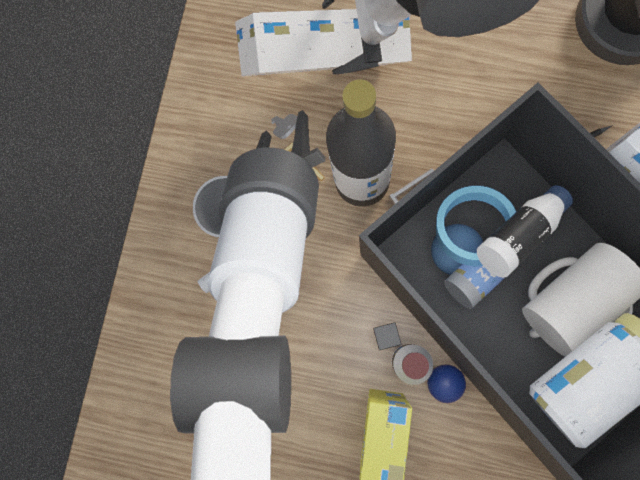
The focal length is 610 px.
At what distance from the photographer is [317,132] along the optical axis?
85.8 cm

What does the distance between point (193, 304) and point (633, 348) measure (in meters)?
0.535

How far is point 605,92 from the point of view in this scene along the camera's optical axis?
835 millimetres

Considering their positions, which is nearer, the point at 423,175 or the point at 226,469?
the point at 226,469

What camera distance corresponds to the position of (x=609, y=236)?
2.556ft

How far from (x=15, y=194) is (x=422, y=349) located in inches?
48.25

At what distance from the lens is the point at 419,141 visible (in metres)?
0.845

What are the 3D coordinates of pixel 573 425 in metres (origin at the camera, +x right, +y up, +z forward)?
(0.245, -0.180, 0.591)

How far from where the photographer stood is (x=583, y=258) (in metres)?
0.680

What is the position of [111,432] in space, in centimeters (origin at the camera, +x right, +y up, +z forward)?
(-27.9, -25.7, 81.6)

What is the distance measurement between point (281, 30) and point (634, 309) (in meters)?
0.565

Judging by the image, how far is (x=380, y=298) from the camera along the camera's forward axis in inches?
32.13

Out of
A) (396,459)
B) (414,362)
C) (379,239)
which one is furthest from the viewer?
(379,239)

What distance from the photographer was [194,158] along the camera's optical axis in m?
0.867

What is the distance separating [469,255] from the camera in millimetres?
696

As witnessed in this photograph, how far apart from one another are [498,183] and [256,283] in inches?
20.55

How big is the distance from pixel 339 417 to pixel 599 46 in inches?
23.74

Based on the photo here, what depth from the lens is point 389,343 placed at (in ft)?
2.550

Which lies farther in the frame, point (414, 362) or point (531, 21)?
point (531, 21)

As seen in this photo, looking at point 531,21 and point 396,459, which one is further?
point 531,21

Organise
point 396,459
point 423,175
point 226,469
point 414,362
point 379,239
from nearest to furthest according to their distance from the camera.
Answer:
point 226,469 → point 396,459 → point 414,362 → point 379,239 → point 423,175

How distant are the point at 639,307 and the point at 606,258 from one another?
17.5cm

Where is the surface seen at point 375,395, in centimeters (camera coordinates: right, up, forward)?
(6.5, -18.1, 71.3)
